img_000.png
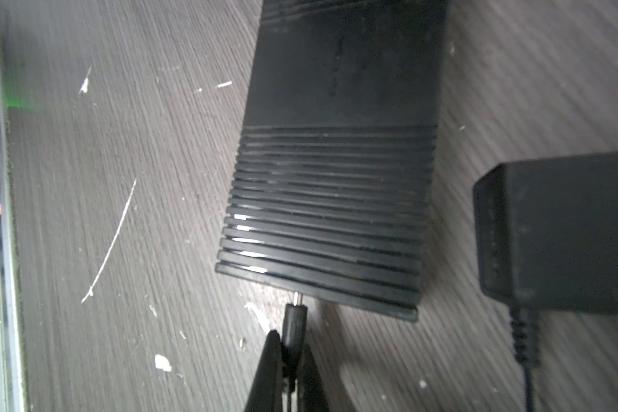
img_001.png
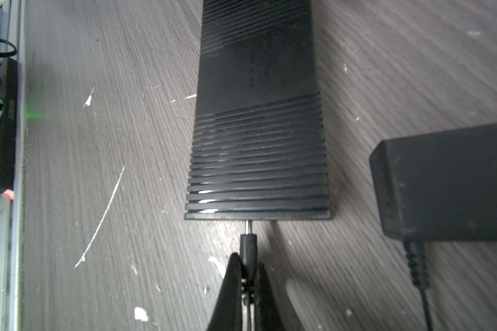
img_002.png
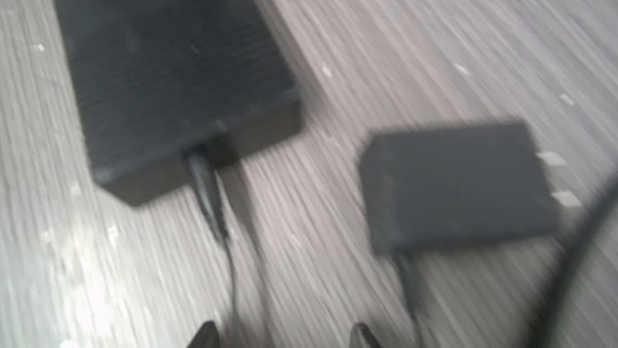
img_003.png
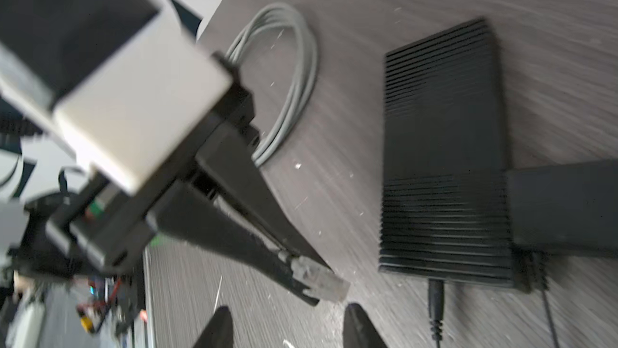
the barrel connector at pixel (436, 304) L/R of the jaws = right
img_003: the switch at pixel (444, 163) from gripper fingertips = 12.5 centimetres
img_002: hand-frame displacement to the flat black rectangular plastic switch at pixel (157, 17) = left 4.4 centimetres, then up 7.8 centimetres, then forward 5.7 centimetres
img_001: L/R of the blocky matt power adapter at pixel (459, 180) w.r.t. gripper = right
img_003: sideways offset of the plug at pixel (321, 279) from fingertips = right 1.5 centimetres
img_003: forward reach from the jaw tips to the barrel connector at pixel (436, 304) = 4.8 centimetres
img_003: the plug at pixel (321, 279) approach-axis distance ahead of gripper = 3.3 centimetres
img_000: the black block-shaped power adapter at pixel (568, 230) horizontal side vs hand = right
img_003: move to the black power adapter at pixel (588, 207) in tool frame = right 12.4 centimetres, then up 0.4 centimetres, then forward 4.1 centimetres
